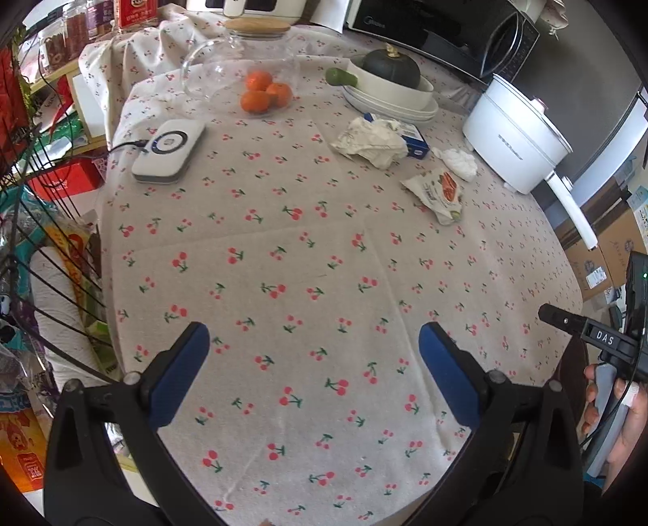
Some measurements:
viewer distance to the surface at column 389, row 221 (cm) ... 24.9
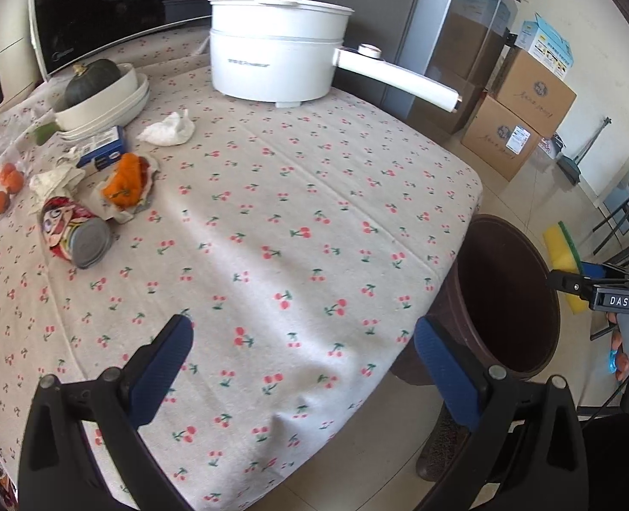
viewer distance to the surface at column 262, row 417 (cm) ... 14.9
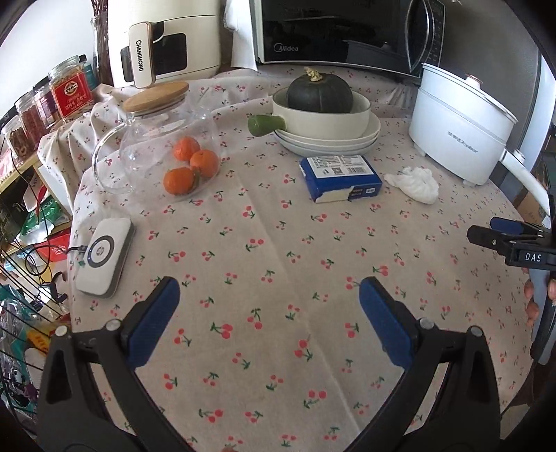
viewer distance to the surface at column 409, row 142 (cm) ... 35.4
